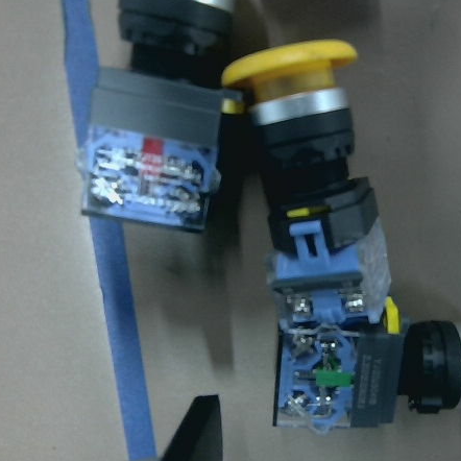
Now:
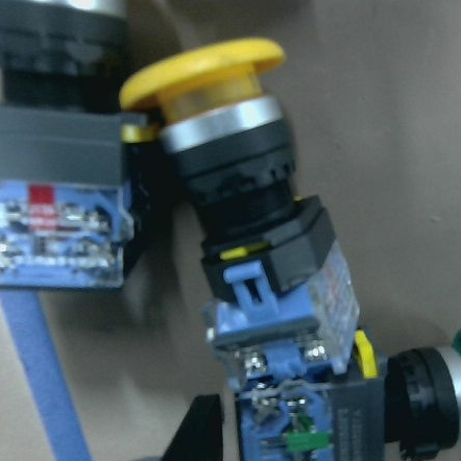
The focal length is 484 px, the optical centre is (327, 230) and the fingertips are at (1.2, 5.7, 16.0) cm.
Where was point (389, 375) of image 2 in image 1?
[408, 337]
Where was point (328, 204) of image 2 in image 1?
[374, 186]
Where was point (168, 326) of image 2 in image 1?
[226, 276]
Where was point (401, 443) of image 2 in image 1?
[409, 396]
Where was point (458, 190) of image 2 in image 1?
out of view
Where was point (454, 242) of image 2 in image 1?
out of view
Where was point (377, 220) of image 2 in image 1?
[414, 206]
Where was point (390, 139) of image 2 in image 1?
[433, 137]
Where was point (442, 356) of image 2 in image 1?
[457, 329]
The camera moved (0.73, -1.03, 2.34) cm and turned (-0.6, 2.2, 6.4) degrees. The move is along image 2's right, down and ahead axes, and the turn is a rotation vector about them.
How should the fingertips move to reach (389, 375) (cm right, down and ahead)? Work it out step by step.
Same point in image 1: (408, 337)
Lens distortion: small
With the camera's turn undone = (408, 337) rotated by (0.6, -2.2, -6.4) degrees = (400, 322)
Parallax in y = 322 - 375 = -53 px
Pixels from centre = 322 - 230 = 92 px
Depth = (focal length * move down - pixels from centre * move ahead) / parallax = (484 * (-1.03) - 92 * 2.34) / (-53) = (-498.52 - 215.28) / (-53) = -713.8 / (-53) = 13.5 cm
Right of the camera = (x - centre x) * depth / focal length = (389 - 327) * 13.5 / 484 = 1.7 cm
Down from the camera = (y - centre y) * depth / focal length = (375 - 230) * 13.5 / 484 = 4.0 cm
Offset = (right, down, depth) - fingertips = (1.7, 4.0, 13.5) - (1.2, 5.7, 16.0) = (0.5, -1.7, -2.5) cm
Would closing now pinch that exact spot? no
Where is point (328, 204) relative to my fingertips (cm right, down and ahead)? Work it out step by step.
Same point in image 1: (374, 186)
Lens distortion: small
With the camera's turn undone = (374, 186) rotated by (0.6, -2.2, -6.4) degrees = (350, 177)
Parallax in y = 177 - 204 = -27 px
Pixels from centre = 177 - 230 = -53 px
Depth = (focal length * move down - pixels from centre * move ahead) / parallax = (484 * (-1.03) - (-53) * 2.34) / (-27) = (-498.52 - (-124.02)) / (-27) = -374.5 / (-27) = 13.9 cm
Right of the camera = (x - centre x) * depth / focal length = (328 - 327) * 13.9 / 484 = 0.0 cm
Down from the camera = (y - centre y) * depth / focal length = (204 - 230) * 13.9 / 484 = -0.7 cm
Offset = (right, down, depth) - fingertips = (0.0, -0.7, 13.9) - (1.2, 5.7, 16.0) = (-1.2, -6.4, -2.1) cm
Would closing now pinch that exact spot? no
